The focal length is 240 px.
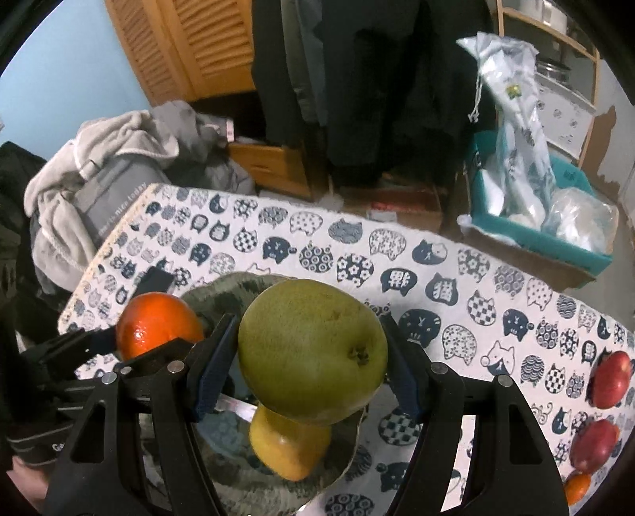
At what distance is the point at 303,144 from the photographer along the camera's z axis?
25.65 inches

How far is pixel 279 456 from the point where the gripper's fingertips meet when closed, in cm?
10.7

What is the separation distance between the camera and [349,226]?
0.927 feet

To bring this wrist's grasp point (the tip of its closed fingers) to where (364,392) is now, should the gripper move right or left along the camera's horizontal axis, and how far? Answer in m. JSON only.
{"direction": "right", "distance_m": 0.020}

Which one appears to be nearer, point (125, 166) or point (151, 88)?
point (125, 166)

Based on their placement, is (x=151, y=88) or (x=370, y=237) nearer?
(x=370, y=237)

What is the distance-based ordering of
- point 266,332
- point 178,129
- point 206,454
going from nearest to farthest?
1. point 266,332
2. point 206,454
3. point 178,129

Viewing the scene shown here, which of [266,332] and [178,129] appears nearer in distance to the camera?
[266,332]

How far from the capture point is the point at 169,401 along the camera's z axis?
0.178 feet

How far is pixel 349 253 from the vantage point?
10.71 inches

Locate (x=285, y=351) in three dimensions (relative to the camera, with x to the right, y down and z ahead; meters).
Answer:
(-0.007, 0.031, 0.077)

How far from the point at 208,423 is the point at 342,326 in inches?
9.03

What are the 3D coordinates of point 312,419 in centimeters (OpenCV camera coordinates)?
(0.2, 6.2, 7.9)

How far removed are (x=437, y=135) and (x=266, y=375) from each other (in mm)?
496

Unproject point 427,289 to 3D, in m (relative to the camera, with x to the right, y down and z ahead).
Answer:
(0.117, 0.032, 0.216)

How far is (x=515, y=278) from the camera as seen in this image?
194 millimetres

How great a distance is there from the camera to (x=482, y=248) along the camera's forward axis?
335 millimetres

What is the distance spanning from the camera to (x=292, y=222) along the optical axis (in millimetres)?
305

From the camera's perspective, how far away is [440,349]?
0.597 ft

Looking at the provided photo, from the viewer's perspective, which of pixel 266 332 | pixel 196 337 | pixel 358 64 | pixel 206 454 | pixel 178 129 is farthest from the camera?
pixel 178 129

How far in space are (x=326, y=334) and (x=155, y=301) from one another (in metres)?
0.124

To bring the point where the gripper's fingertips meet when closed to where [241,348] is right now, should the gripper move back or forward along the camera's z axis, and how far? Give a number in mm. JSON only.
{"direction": "back", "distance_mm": 37}

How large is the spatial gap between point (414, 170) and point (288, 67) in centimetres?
38.5

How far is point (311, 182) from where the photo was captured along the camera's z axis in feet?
2.500

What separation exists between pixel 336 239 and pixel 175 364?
23.1cm

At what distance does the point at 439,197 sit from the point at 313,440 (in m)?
0.608

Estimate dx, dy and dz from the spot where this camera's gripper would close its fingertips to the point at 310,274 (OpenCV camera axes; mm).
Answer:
(3, -17, 148)
